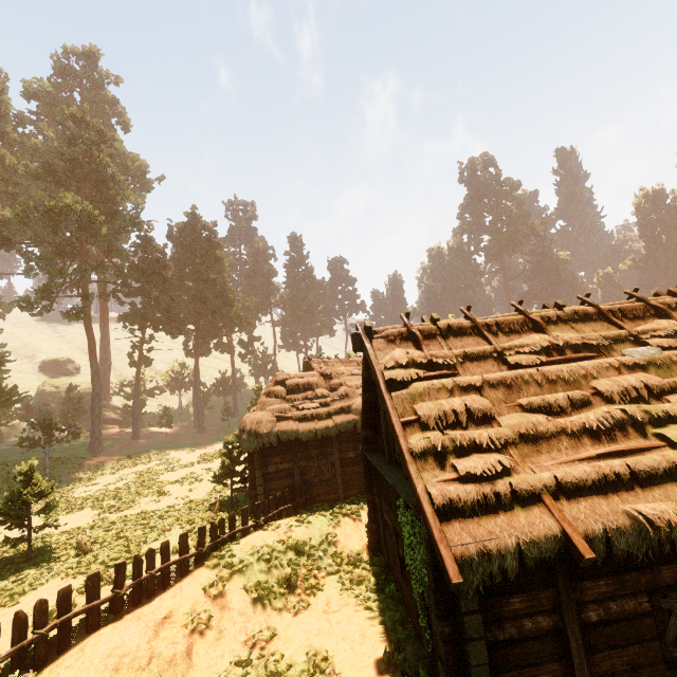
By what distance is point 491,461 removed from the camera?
6324 mm

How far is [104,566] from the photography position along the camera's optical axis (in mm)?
11156

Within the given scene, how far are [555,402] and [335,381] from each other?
11740 millimetres

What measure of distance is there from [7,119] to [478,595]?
63.8 m

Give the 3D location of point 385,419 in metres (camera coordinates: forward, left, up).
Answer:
(10.75, -1.49, -2.57)

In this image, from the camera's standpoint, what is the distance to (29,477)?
13.0m

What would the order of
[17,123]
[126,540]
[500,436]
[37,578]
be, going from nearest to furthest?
[500,436] → [37,578] → [126,540] → [17,123]

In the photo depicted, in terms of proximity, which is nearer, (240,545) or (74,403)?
(240,545)

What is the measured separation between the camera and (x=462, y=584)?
522cm

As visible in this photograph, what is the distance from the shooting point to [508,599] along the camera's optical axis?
558cm

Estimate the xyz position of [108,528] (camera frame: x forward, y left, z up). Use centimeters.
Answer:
(1494, 1015, -838)

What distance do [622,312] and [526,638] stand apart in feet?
31.2

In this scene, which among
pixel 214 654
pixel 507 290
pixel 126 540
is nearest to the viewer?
pixel 214 654

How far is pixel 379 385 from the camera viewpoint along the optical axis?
8.45 metres

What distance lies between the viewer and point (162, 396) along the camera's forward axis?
64.4 meters

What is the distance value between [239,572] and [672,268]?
3469 inches

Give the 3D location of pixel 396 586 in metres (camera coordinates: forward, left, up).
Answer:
(10.14, -1.73, -7.43)

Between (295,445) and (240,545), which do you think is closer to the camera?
(240,545)

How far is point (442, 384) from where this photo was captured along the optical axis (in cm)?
811

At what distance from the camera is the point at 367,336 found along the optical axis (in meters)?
9.84

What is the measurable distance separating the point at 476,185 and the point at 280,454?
83.0 meters

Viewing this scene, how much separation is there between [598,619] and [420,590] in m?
3.00

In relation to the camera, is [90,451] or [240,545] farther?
[90,451]
